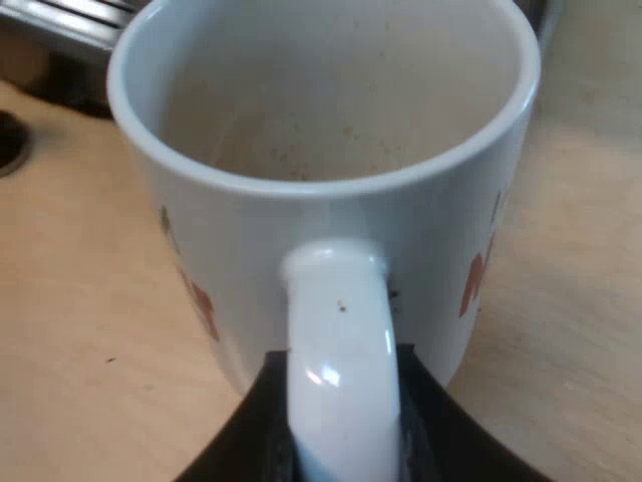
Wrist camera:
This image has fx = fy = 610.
the mug at (331, 131) depth value (inches): 6.7
deeper object, the surface at (576, 125) vs the surface at (215, 81): surface at (576, 125)
farther-by the surface at (127, 389) vs the surface at (239, 284) (inches): 7.6
range to the surface at (531, 181) (inches): 15.1
the surface at (453, 162) range from camera (inches): 3.9
depth of the surface at (617, 156) (inches): 15.5
the mug at (331, 131) to the surface at (215, 81) dist (inches): 1.5
straight-line distance the surface at (453, 162) to the surface at (127, 389) (inches): 10.1
